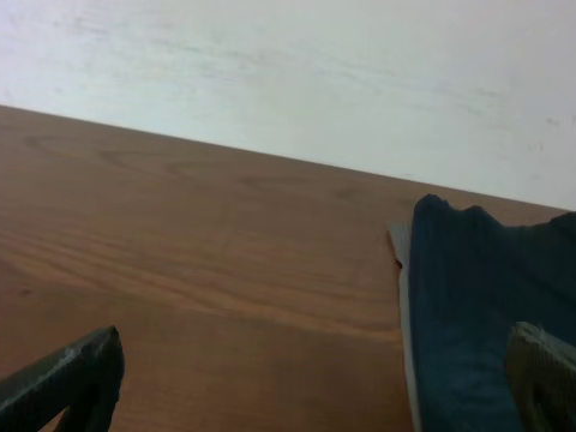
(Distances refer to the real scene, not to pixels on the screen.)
### Any idea how far the spot at pixel (391, 123) is from the spot at pixel (210, 282)? Round it.
36 centimetres

### Depth estimate for the navy shorts at (507, 299), please. Round it.
35 centimetres

### camera to the spot at pixel (210, 282) distance pls
Round it.
35 centimetres

### What is the distance between the camera and the spot at pixel (391, 123)? Round it.
56 centimetres

### Compared with the spot at pixel (7, 300), is the spot at pixel (480, 186) closer to the camera?
no

